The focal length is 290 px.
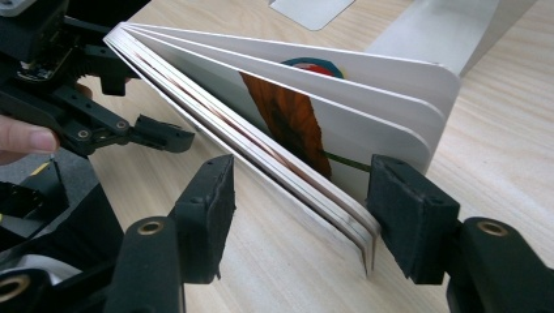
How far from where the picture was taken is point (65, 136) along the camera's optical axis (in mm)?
177

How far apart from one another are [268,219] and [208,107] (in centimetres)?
10.9

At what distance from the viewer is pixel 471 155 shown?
0.20 m

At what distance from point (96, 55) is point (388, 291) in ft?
0.84

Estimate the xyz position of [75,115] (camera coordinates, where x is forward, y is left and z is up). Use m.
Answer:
(0.186, 0.133, 0.027)

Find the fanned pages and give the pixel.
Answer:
(294, 111)

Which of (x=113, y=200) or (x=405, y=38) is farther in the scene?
(x=113, y=200)

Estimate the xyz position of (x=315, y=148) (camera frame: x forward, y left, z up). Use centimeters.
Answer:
(14.7, -2.0, 0.4)

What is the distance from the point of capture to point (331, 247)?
0.20 m

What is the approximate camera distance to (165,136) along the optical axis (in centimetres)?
19.7

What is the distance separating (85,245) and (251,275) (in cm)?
24.0

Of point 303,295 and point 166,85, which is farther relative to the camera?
point 303,295

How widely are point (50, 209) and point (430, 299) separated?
151.2cm

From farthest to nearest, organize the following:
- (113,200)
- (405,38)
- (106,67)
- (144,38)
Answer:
(113,200) > (405,38) > (106,67) > (144,38)

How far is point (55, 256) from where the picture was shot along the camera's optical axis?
329mm

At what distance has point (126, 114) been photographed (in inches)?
13.09

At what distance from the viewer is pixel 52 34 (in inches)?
7.00

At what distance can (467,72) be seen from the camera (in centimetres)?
22.5
